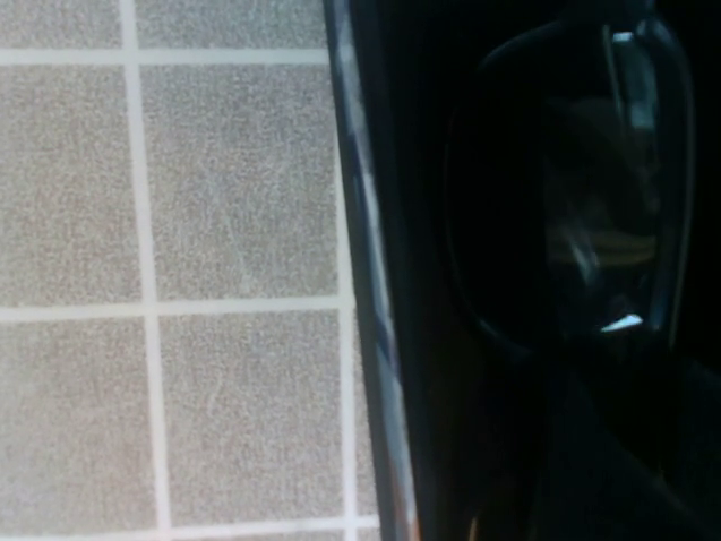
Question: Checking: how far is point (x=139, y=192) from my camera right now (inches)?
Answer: 5.3 inches

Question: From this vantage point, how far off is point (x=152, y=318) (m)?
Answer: 0.139 meters

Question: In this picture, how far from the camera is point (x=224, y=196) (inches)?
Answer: 5.4 inches

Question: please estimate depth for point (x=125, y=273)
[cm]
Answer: 13.7 centimeters

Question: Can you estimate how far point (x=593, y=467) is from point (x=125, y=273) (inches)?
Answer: 4.0 inches

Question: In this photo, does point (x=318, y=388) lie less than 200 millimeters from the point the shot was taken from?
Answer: Yes

